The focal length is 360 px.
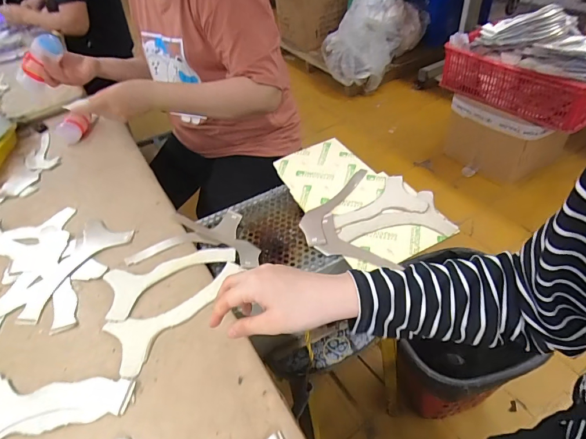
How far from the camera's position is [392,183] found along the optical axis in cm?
61.7

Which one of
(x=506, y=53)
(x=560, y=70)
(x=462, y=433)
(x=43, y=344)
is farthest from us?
(x=506, y=53)

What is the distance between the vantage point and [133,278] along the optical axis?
0.518m

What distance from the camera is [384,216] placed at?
0.571 m

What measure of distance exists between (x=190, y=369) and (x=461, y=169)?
1.622 metres

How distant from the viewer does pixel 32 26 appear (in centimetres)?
141.5

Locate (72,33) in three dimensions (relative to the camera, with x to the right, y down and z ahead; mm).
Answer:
(-805, -680, 1328)

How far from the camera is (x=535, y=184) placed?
5.016 feet

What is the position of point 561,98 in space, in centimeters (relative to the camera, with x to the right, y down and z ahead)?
(90.5, -40.8, 122.5)

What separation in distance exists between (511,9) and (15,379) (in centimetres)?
217.1

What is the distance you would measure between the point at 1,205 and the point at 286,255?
1.841 feet

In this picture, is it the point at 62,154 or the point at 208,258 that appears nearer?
the point at 208,258

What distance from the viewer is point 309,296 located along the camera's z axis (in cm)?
33.8

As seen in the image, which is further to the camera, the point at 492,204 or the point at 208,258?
the point at 492,204

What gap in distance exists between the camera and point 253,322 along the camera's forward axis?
0.357 meters

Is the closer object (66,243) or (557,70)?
(66,243)

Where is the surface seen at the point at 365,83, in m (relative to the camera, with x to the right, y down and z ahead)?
(0.439, -0.819, 2.188)

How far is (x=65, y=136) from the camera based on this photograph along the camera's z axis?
32.21 inches

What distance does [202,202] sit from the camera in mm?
1032

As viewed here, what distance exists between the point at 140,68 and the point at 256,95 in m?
0.387

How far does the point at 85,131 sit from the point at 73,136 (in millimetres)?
28

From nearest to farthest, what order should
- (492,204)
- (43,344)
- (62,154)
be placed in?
(43,344) < (62,154) < (492,204)

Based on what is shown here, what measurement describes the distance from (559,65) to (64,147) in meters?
1.470
